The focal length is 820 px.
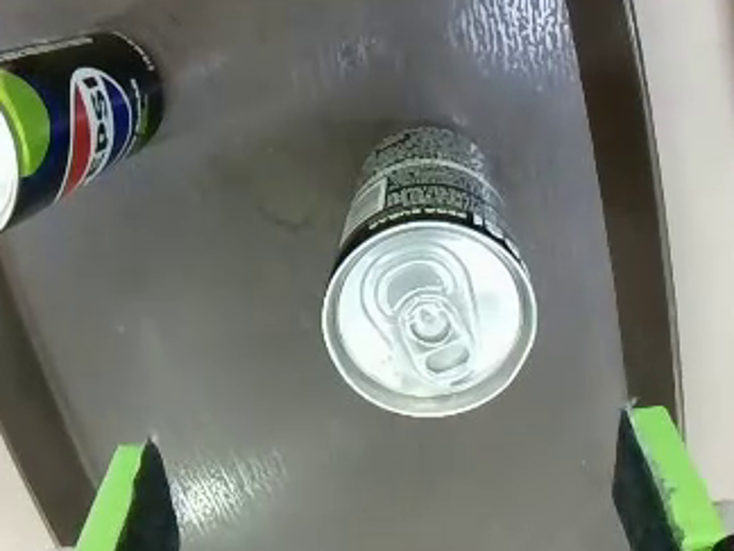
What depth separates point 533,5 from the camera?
0.917 ft

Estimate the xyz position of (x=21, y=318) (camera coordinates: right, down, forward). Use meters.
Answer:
(-0.153, 0.021, 0.344)

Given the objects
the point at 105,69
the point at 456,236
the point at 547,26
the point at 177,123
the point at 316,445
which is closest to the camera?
the point at 456,236

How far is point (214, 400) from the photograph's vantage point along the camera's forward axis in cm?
35.2

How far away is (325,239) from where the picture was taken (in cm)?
31.9

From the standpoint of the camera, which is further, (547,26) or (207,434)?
(207,434)

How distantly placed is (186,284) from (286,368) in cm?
5.5

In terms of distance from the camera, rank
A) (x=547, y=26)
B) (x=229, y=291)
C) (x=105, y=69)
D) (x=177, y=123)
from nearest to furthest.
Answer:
(x=105, y=69) → (x=547, y=26) → (x=177, y=123) → (x=229, y=291)

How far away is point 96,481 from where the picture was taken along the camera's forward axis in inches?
14.89

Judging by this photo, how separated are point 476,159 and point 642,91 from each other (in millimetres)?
64

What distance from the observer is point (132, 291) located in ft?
1.097

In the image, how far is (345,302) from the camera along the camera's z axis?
0.650 ft

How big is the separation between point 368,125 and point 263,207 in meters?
0.052

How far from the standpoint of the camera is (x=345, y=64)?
29.2cm

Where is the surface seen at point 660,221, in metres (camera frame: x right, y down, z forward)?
(0.111, -0.019, 0.297)

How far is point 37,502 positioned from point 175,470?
0.226ft

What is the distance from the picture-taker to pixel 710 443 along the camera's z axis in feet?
1.147

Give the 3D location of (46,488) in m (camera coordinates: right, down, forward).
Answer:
(-0.150, 0.103, 0.361)

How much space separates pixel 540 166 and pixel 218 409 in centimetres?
17.2

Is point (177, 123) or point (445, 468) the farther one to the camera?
point (445, 468)

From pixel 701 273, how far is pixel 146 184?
0.744 ft

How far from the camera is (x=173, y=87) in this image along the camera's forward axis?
29.9 cm

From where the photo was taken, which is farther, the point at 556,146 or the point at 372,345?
the point at 556,146
